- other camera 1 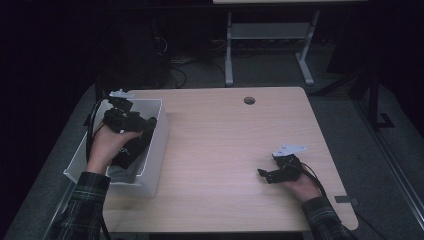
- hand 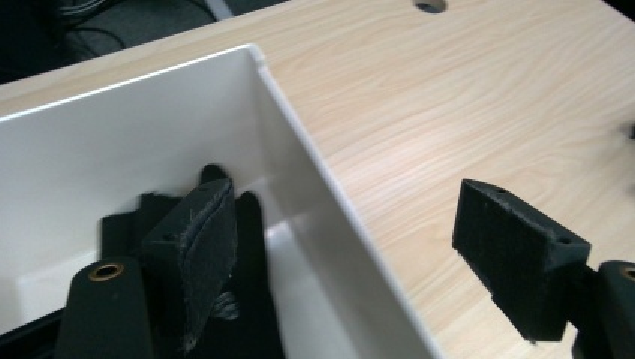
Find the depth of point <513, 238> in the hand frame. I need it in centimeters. ~7.7 centimetres
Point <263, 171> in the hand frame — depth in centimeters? ~28.8 centimetres
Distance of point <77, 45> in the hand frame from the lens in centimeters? ~127.0 centimetres
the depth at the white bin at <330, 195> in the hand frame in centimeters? ~15.9 centimetres
